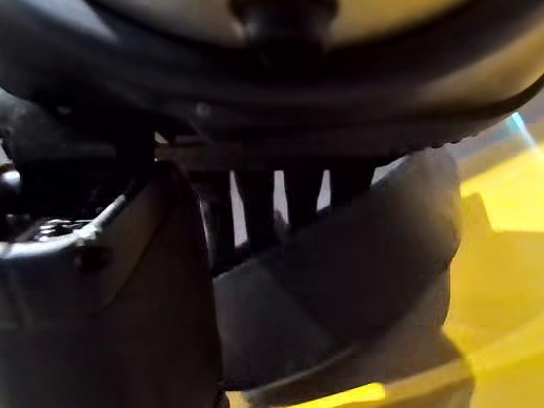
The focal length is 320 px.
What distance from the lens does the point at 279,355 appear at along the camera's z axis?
0.082 metres

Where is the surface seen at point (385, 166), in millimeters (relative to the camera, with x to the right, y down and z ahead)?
(29, -9, 82)

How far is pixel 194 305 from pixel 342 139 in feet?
0.138

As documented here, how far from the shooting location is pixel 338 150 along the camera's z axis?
0.204ft

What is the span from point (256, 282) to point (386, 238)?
3.7 cm

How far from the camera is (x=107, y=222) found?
0.140ft

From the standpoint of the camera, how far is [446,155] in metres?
0.103

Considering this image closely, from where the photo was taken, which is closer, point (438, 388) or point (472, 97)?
point (472, 97)

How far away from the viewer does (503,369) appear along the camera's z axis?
4.27 inches

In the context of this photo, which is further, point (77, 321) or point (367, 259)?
point (367, 259)

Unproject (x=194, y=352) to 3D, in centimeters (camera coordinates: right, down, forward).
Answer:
(-1.5, 2.9, 6.1)

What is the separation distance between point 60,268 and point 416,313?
108 mm

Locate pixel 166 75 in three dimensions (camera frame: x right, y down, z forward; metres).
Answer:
(-0.017, -0.020, 0.050)

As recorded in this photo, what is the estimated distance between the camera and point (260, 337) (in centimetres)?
8.2

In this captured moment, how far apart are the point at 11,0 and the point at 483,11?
70 mm

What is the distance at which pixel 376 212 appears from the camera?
0.084 meters

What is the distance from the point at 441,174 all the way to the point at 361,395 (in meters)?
0.071

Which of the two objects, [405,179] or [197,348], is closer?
[197,348]

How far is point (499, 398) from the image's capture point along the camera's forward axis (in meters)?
0.102

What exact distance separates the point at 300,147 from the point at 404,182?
1.53 inches

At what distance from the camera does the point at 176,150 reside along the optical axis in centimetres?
6.7
